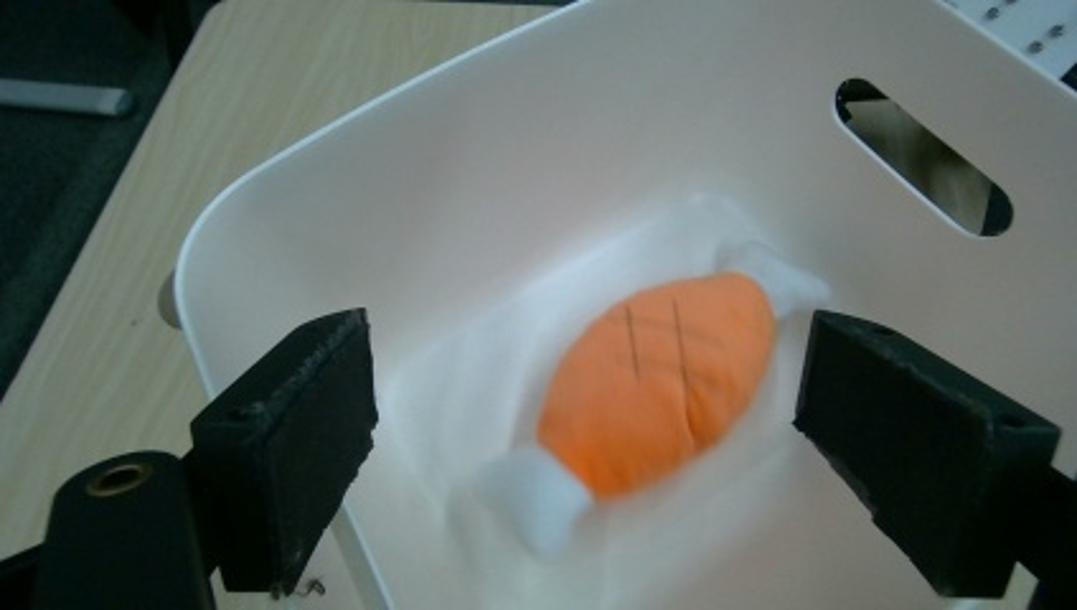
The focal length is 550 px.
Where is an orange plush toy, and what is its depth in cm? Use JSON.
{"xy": [661, 379], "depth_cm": 24.0}
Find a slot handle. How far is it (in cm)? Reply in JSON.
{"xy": [923, 156], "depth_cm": 32.6}
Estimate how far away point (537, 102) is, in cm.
21.0
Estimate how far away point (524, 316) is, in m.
0.290
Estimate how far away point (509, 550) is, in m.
0.247
